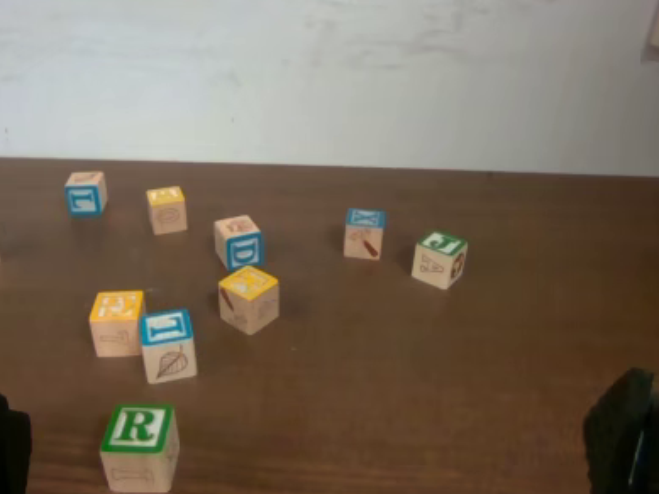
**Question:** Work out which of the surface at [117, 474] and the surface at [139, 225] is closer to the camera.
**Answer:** Closer: the surface at [117, 474]

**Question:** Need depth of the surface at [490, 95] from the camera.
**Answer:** 59.0 cm from the camera.

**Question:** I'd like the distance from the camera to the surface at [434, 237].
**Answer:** Depth: 43.8 cm.

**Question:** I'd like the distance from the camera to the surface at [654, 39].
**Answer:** The camera is 55.2 cm from the surface at [654, 39].

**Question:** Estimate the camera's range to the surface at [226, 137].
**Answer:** Roughly 60.8 cm.

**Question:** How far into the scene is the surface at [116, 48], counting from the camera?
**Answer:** Somewhere near 55.2 cm.

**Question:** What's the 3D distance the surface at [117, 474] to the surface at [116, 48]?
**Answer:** approx 44.9 cm

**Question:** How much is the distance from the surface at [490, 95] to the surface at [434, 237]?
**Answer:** approx 23.2 cm

